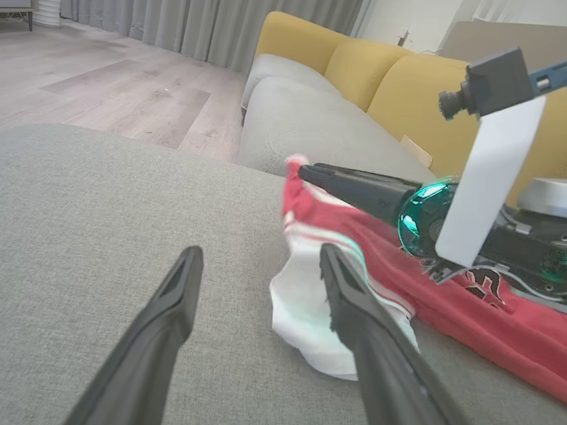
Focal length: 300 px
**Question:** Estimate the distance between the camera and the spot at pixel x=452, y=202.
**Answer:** 6.0 inches

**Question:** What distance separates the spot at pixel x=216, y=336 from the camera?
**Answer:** 7.9 inches

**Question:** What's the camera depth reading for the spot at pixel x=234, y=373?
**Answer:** 7.4 inches

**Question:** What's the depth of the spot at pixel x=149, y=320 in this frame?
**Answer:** 2.7 inches

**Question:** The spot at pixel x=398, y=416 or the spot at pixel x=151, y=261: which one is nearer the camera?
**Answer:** The spot at pixel x=398, y=416

